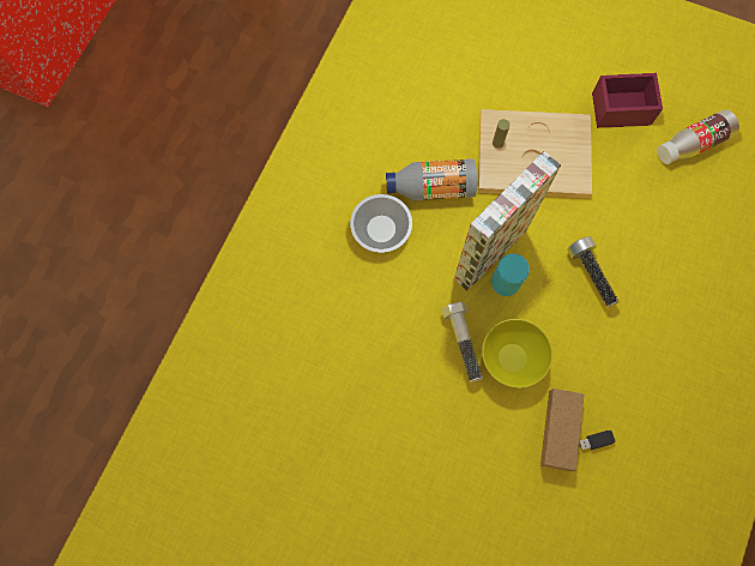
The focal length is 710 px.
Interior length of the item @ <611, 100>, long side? About 0.07 m
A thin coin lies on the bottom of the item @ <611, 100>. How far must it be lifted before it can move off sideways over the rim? About 0.04 m
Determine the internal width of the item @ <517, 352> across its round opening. About 0.09 m
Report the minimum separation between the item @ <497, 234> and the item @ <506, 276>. About 0.01 m
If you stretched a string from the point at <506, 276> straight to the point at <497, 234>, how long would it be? About 0.12 m
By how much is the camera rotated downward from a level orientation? About 73°
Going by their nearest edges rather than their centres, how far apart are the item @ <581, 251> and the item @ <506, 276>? About 0.08 m
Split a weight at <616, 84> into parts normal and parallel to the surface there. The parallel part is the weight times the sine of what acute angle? About 90°
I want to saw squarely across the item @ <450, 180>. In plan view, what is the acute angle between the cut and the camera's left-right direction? About 89°
